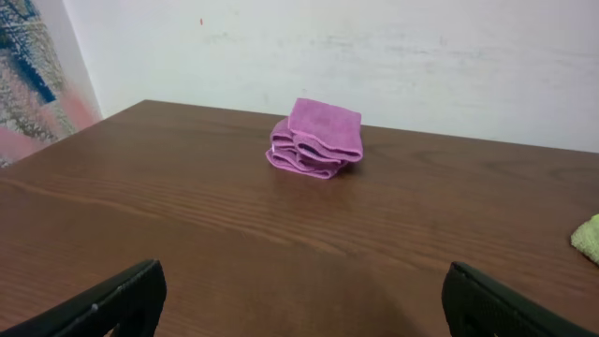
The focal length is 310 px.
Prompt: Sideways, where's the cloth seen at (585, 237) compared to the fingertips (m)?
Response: Estimate: 0.312 meters to the right.

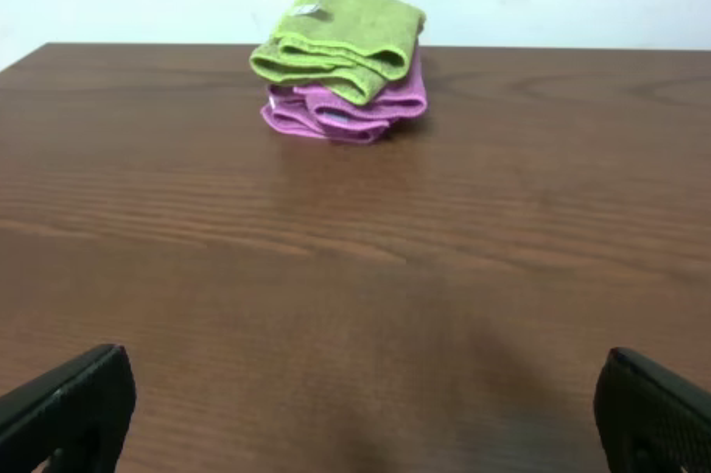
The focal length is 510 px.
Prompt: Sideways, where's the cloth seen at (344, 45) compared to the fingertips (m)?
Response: Estimate: 0.013 meters to the left.

